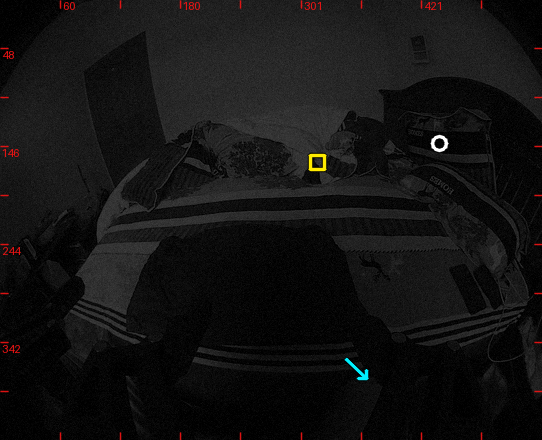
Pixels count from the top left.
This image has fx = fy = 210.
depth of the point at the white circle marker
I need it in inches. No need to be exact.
30

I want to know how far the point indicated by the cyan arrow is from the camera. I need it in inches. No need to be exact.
11

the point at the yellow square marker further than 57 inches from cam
No

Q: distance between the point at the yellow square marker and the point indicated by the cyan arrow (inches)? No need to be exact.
35

